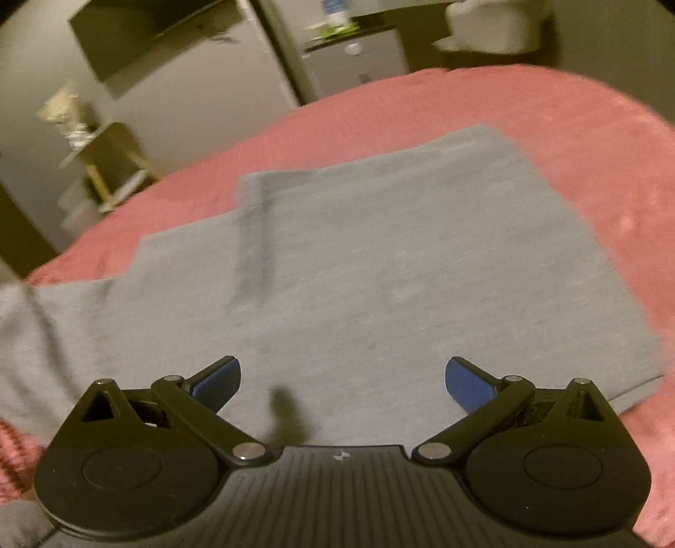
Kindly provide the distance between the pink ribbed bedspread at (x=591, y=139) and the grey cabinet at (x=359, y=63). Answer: In the real scene, the pink ribbed bedspread at (x=591, y=139) and the grey cabinet at (x=359, y=63) are separated by 44.3 inches, point to point.
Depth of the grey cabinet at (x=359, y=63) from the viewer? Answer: The estimated depth of the grey cabinet at (x=359, y=63) from the camera is 41.8 inches.
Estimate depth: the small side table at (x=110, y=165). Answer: The camera sees the small side table at (x=110, y=165) at a depth of 57.0 inches.
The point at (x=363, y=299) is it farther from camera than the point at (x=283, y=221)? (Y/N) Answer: N.
